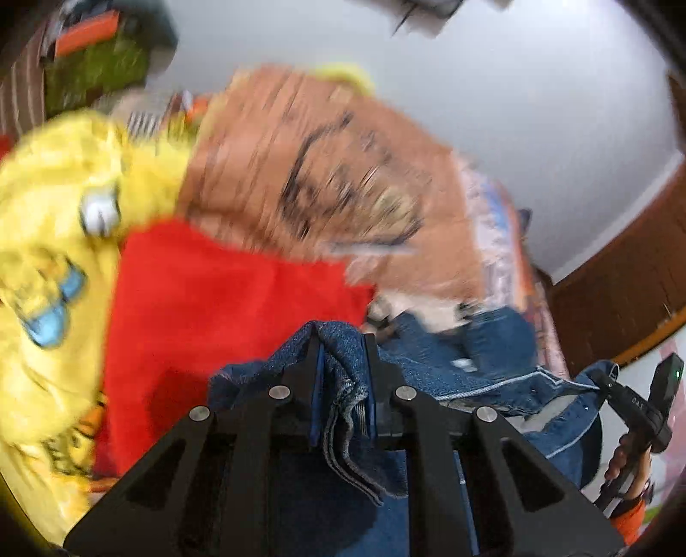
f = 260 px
[INFO] the orange-brown pillow located at (343, 180) ↔ the red cloth located at (223, 300) distance (millimeters): 199
[INFO] the orange-brown pillow located at (343, 180) distance from viewpoint (millimeters): 302
[INFO] line length the blue denim jacket located at (484, 368) to the surface at (464, 456) (millimeters): 196
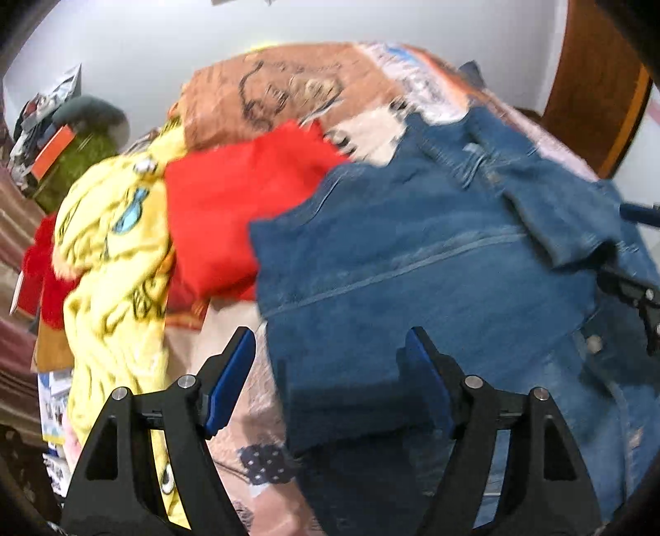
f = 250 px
[INFO] the red garment located at (231, 215) ↔ the surface at (328, 402) distance (millimeters): 201
[INFO] the red garment located at (231, 215) distance from viewpoint (millimeters): 246
[INFO] line length the surface at (177, 291) to the surface at (387, 116) (millimeters): 382
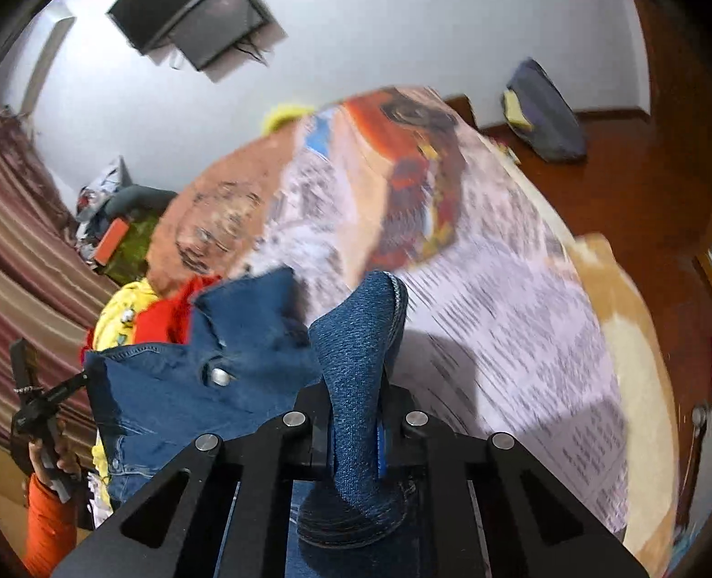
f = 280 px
[INFO] the surface at (249, 411) ↔ the printed bedspread located at (494, 322) distance (millimeters): 222
[INFO] the printed bedspread located at (494, 322) distance from viewpoint (millimeters): 189
[INFO] line length the surface at (325, 311) to the surface at (499, 343) (millimeters): 155
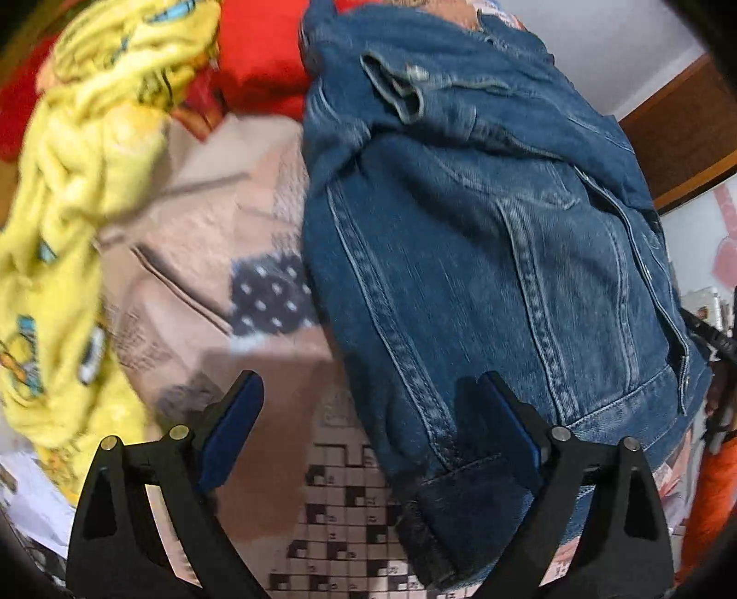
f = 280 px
[INFO] the surface at (556, 447) ↔ the surface at (184, 242) distance (millimeters): 178
[INFO] the surface at (292, 355) distance from viewpoint (millimeters): 131
[INFO] line length the surface at (250, 250) to the surface at (292, 355) (millimeters): 56
